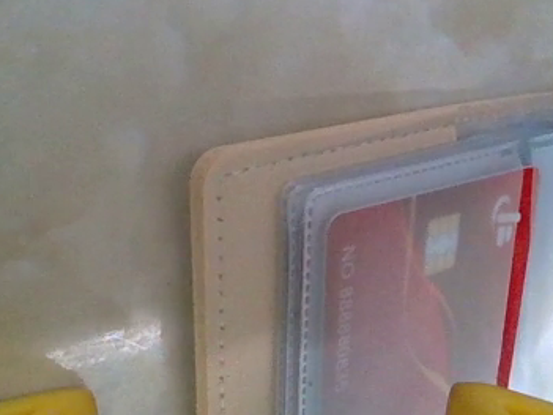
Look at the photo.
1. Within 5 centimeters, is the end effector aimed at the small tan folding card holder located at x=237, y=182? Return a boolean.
true
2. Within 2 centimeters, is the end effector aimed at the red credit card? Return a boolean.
false
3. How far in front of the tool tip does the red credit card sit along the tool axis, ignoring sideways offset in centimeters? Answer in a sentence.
Projected onto the approach axis, the distance from the fingertips to the red credit card comes to 3.9 centimeters.
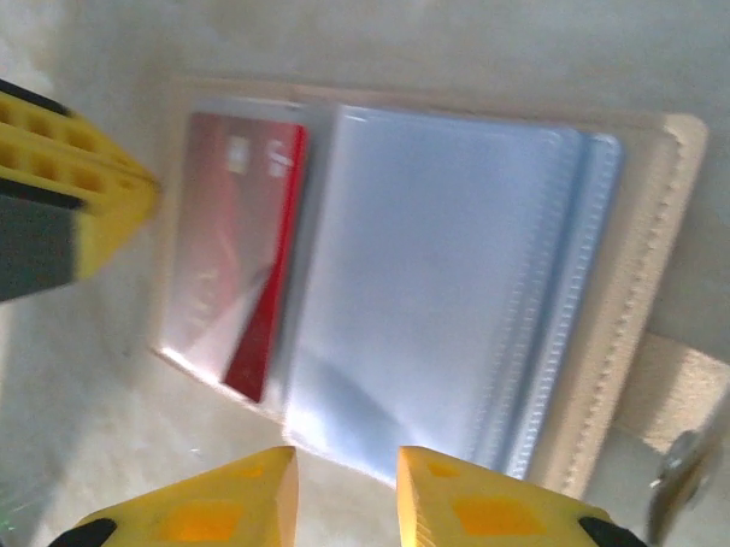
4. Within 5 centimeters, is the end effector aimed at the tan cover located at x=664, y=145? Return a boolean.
false
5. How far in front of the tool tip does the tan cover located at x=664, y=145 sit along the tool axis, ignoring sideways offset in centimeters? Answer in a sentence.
Projected onto the approach axis, the distance from the fingertips to the tan cover located at x=664, y=145 comes to 2.8 centimeters.
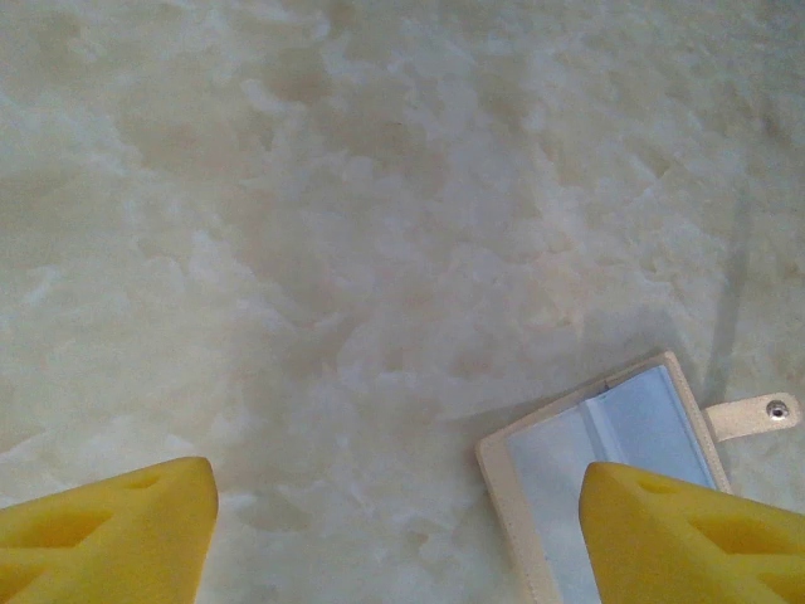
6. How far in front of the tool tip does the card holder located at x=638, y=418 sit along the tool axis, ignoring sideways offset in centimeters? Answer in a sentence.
Projected onto the approach axis, the distance from the fingertips to the card holder comes to 15.3 centimeters.
